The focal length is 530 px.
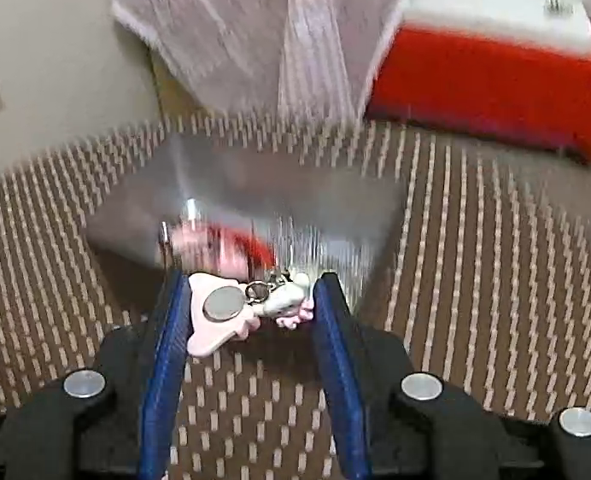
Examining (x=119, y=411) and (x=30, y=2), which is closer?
(x=119, y=411)

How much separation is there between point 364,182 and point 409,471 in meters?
0.218

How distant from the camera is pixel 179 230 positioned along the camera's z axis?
1.082ft

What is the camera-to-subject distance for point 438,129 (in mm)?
1529

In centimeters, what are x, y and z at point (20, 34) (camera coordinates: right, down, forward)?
(-51.2, -37.0, 83.0)

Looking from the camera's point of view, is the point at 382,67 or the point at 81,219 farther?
the point at 382,67

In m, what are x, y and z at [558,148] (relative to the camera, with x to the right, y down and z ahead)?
(0.772, -0.240, 1.392)

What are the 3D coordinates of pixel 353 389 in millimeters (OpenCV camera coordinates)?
(10, 25, 84)

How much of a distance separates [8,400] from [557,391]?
0.957ft

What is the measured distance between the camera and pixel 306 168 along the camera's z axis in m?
0.286

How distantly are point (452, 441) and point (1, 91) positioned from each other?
3.253 ft

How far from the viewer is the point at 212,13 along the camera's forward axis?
1.018 metres

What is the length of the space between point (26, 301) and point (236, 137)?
0.661 ft

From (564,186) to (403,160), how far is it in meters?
1.191

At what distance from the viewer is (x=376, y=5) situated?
3.983ft

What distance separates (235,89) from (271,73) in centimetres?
10.4

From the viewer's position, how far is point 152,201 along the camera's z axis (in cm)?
30.2

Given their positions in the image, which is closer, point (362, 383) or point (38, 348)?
point (362, 383)

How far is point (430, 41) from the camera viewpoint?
4.245 ft

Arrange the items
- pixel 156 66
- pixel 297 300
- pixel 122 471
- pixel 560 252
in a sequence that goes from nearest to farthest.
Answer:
pixel 122 471
pixel 297 300
pixel 560 252
pixel 156 66

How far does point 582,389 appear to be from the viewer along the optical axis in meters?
0.247

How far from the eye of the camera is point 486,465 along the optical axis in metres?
0.064

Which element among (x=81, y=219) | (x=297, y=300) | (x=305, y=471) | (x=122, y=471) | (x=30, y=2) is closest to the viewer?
(x=122, y=471)
